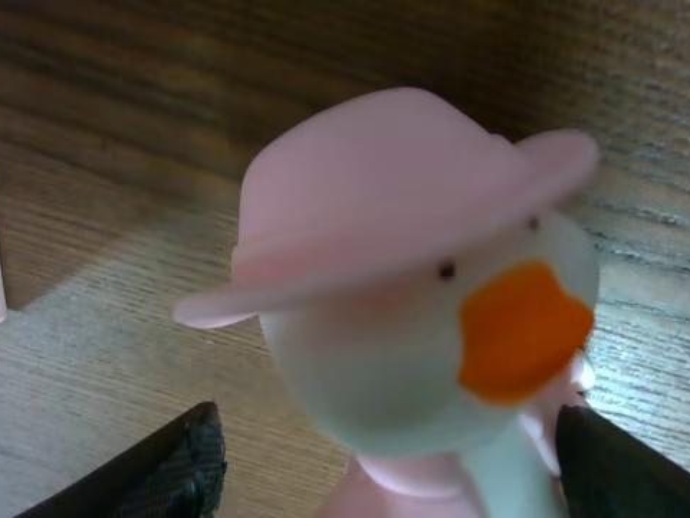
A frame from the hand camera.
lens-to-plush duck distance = 7 centimeters
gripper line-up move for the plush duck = 0 centimeters right, 4 centimeters up
